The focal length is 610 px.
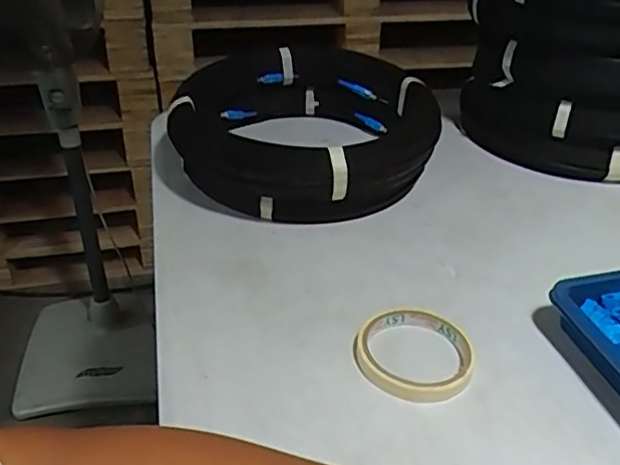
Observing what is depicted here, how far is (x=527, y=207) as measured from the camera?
0.662 meters

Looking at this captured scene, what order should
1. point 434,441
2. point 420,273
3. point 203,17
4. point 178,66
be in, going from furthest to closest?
1. point 178,66
2. point 203,17
3. point 420,273
4. point 434,441

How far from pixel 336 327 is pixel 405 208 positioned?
0.197 m

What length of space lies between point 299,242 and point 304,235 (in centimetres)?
1.4

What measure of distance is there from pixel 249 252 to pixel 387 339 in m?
0.163

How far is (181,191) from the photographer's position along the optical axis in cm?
66.6

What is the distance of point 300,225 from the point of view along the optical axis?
2.028 feet

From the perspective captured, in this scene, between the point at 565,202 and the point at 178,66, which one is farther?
the point at 178,66

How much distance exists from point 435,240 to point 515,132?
0.211 m

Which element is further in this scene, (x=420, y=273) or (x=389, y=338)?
(x=420, y=273)

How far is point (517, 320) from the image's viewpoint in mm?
520

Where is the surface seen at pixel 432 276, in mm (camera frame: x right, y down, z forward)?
(111, 39, 545)

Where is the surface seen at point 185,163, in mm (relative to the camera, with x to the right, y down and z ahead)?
(-137, -75, 663)

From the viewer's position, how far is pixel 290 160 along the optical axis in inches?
22.41

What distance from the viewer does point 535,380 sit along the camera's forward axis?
0.458m

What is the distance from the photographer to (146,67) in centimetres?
127.8

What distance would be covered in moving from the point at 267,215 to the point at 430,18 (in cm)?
100.3

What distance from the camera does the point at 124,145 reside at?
1381mm

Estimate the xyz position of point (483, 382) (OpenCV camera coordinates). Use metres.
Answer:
(0.128, 0.111, 0.449)

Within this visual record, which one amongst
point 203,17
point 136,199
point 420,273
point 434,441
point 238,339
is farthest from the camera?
point 136,199

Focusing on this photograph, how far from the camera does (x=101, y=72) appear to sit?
48.92 inches

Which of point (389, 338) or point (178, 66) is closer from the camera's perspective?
point (389, 338)

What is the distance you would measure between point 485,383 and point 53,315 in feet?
4.297
